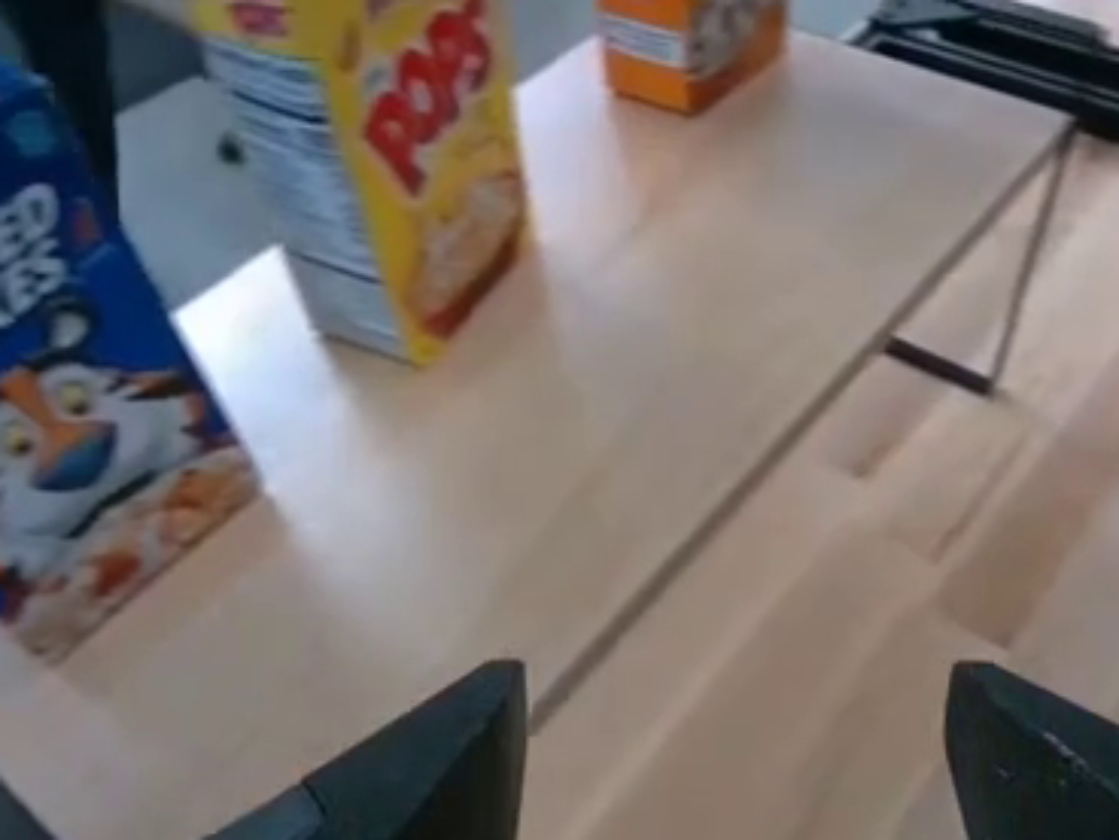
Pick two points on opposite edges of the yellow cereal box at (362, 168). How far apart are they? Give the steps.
Actual span ≈ 7.8 cm
Opposite edges: (260, 178), (517, 153)
Span in pixels = sqrt((517 - 260)^2 + (178 - 153)^2) = 258 px
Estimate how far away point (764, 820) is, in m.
0.365
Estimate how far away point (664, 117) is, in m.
0.385
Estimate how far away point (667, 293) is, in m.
0.321
